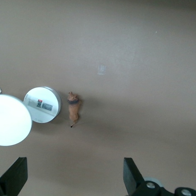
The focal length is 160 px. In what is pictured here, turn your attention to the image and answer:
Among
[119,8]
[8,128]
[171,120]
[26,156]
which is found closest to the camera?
[8,128]

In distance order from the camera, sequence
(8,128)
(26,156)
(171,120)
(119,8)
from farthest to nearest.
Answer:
(26,156) > (171,120) > (119,8) > (8,128)

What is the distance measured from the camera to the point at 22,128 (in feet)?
1.103

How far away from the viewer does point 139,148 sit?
0.552 meters

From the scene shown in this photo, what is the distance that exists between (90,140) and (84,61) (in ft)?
0.872

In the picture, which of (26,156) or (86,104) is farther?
(26,156)

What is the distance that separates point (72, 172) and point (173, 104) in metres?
0.410

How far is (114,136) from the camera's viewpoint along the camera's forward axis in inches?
21.64

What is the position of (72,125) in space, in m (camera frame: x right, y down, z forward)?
(-0.086, 0.094, 0.550)

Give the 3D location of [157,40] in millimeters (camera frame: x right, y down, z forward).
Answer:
(175, -171, 498)

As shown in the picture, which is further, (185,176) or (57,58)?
(185,176)

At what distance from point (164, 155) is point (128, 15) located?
458 millimetres

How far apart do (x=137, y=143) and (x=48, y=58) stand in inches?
15.85

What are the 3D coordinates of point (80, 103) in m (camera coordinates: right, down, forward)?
(-0.060, 0.017, 0.537)

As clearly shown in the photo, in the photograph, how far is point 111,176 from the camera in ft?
1.878

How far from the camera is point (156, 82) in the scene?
0.517 m

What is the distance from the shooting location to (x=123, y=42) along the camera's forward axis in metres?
0.502

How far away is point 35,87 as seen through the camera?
0.533 metres

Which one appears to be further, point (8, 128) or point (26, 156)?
point (26, 156)

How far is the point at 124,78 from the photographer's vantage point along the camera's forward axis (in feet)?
1.704

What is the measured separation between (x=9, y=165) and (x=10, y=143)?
31.6 cm

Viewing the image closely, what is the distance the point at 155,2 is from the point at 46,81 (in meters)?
0.400

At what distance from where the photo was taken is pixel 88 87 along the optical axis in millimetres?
528
